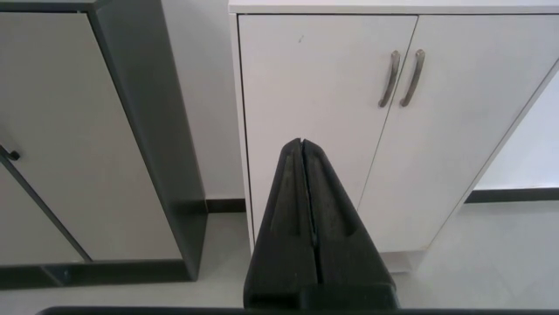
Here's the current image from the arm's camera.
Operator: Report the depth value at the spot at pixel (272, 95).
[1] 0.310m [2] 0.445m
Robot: 2
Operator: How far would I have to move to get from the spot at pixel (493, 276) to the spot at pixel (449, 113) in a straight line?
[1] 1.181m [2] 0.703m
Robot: 2
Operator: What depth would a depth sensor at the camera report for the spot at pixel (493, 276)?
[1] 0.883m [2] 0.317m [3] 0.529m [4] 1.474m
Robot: 1
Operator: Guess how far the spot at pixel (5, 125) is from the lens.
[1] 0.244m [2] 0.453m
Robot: 2
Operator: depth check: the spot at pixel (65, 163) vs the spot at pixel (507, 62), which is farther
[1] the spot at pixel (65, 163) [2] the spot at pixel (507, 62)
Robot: 1
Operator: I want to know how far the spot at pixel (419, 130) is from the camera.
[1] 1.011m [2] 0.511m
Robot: 2
